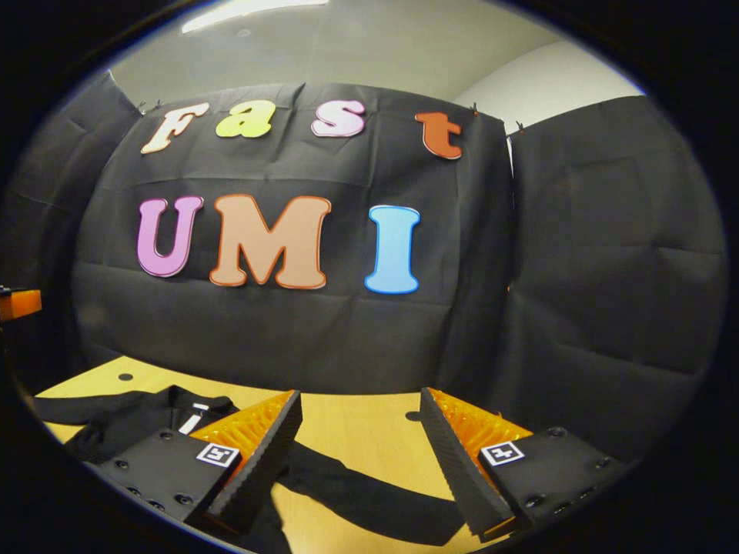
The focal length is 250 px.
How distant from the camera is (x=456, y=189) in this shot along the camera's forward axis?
863 mm

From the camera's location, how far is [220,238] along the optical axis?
68.2 centimetres

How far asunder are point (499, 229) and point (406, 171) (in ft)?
1.412

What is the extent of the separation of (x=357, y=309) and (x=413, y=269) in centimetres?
22.9

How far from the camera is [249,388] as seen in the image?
2.041ft

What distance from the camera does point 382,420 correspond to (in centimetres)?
54.3

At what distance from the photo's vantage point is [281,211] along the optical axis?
72.6cm

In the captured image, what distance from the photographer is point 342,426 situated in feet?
1.626

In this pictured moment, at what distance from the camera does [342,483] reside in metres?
0.285

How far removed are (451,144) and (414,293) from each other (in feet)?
2.357

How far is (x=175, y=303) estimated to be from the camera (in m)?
0.641

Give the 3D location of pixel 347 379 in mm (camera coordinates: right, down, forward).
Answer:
(-66, 360, 729)

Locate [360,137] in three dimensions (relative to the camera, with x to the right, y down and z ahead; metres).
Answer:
(-0.024, -0.584, 0.803)

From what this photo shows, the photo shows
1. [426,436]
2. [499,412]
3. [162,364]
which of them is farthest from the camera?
[499,412]

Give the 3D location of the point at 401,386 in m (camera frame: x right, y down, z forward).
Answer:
(0.110, 0.406, 0.763)

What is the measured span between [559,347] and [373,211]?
0.827m

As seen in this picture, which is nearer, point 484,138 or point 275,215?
point 275,215

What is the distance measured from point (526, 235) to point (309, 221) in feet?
2.749

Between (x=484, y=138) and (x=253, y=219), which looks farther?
(x=484, y=138)

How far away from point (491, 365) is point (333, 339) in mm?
654

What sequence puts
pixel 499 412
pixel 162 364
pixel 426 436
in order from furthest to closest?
pixel 499 412, pixel 162 364, pixel 426 436

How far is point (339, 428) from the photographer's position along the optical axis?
0.486 m

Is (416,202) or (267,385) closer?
(267,385)
